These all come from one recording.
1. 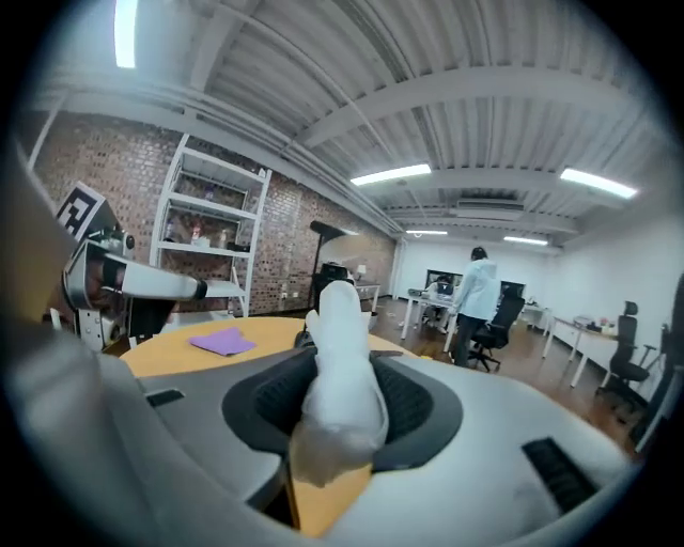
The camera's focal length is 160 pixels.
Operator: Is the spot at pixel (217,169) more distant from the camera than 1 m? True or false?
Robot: True.
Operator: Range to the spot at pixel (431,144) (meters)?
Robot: 1.90 m.
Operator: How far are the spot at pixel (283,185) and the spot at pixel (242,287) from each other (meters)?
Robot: 1.87 m.
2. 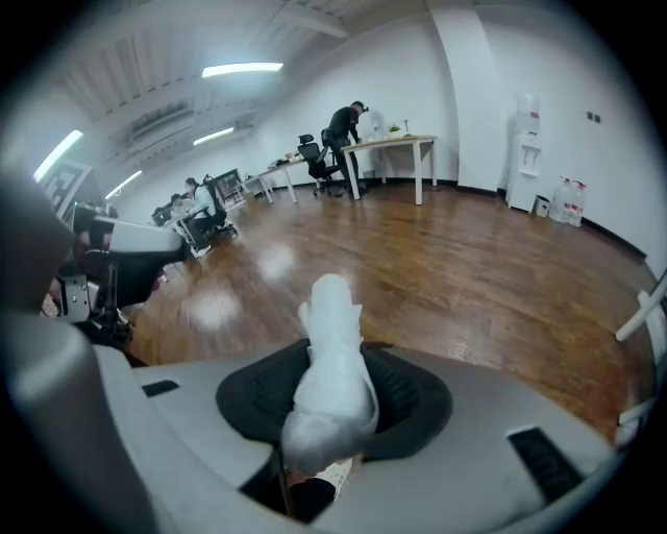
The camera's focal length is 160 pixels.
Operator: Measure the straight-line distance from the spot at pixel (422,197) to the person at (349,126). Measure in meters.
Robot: 1.41 m.
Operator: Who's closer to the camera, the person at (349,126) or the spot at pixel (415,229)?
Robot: The spot at pixel (415,229).
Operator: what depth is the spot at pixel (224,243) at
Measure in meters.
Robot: 2.04 m.
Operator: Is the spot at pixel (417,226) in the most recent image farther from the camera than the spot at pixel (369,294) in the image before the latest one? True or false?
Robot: False.
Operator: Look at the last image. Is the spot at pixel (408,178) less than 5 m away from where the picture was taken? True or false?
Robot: True.
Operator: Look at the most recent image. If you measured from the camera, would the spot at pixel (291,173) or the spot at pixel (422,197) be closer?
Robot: The spot at pixel (422,197).
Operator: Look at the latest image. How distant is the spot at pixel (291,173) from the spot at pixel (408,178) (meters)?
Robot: 3.70 m.
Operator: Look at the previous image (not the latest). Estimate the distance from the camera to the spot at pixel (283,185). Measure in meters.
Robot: 2.58 m.
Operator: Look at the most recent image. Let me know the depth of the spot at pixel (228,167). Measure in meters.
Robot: 4.90 m.
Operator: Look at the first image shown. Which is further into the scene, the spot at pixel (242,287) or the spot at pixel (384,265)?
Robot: The spot at pixel (384,265).
